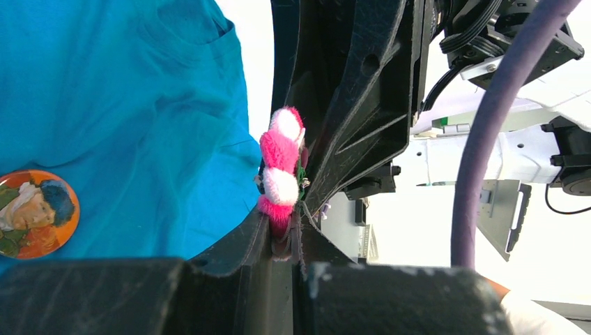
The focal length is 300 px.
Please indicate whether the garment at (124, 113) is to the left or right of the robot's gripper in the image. left
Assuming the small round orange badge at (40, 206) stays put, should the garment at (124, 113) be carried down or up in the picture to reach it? down
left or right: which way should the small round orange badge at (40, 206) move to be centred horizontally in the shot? right
